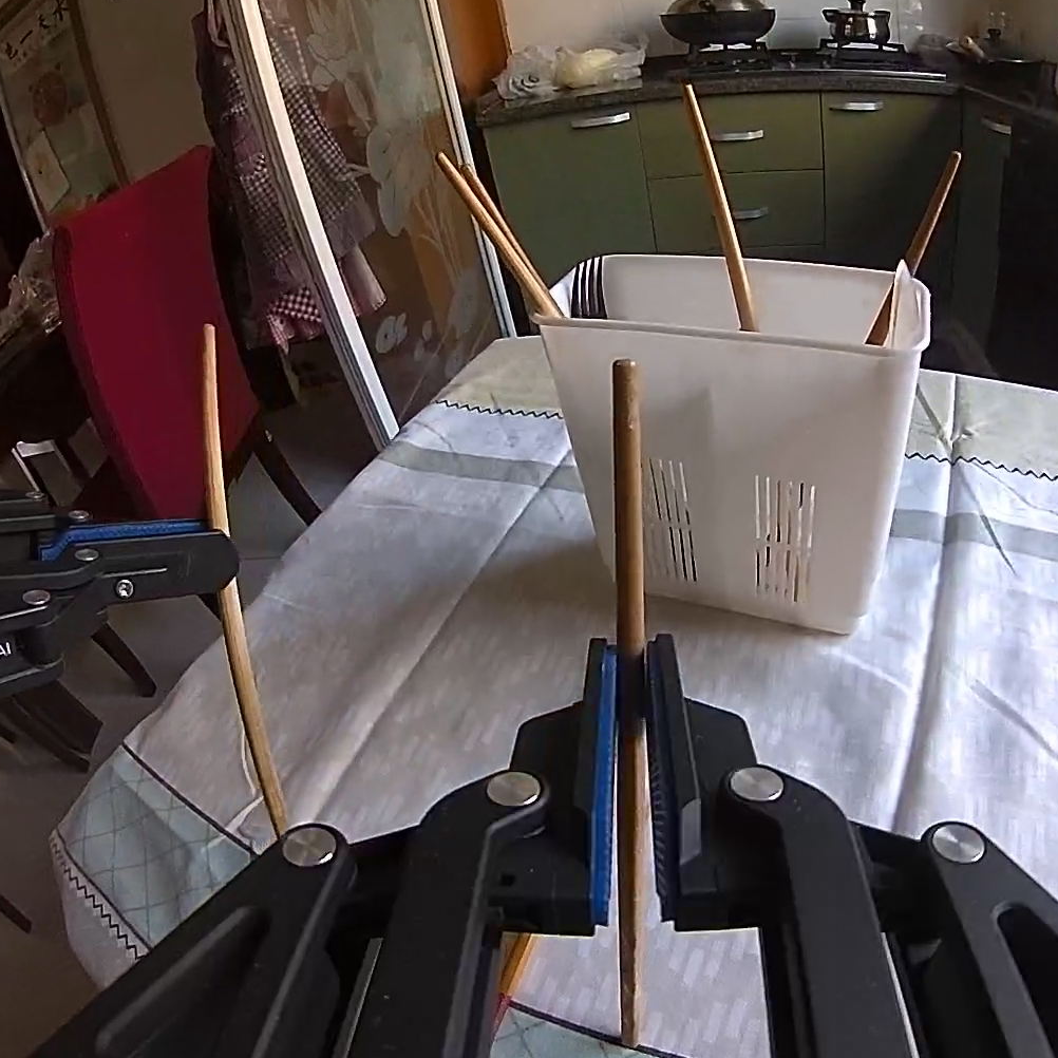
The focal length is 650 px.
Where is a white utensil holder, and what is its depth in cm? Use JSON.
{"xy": [774, 435], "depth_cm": 22.6}
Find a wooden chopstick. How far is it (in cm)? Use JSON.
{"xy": [246, 693], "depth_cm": 16.9}
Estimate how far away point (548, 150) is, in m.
1.489
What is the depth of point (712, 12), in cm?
131.9
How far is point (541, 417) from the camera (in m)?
0.469
